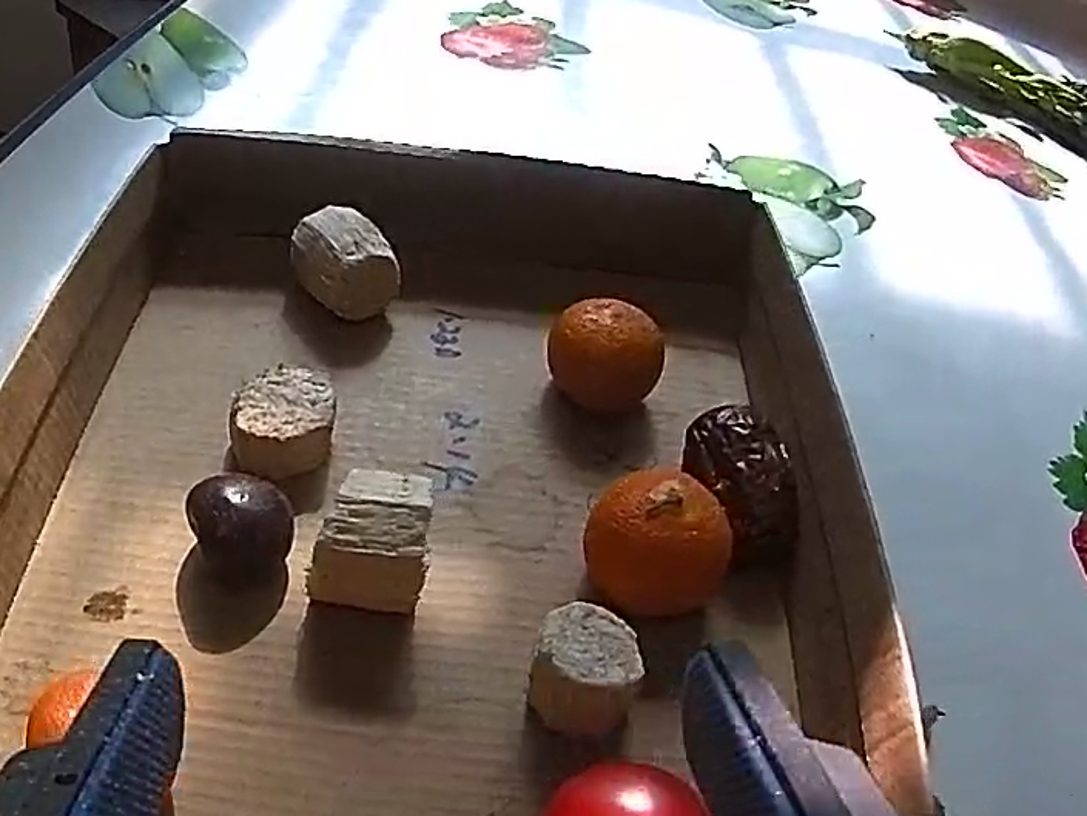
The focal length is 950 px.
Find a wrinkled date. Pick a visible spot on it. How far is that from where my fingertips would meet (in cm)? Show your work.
Where the fingertips would meet: pixel (433, 653), depth ≈ 13.1 cm
Wrinkled date: pixel (743, 461), depth ≈ 23.1 cm
Ahead = object depth − fingertip depth = 23.1 − 13.1 = 10.0 cm
Right of the fingertips ≈ 7.8 cm
Down from the fingertips ≈ -2.1 cm
Straight-line distance = √(ahead² + right² + down²) = √(10.0² + 7.8² + (-2.1)²) = 12.9 cm
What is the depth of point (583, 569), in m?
0.231
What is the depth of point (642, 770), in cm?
17.2
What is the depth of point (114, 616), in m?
0.213
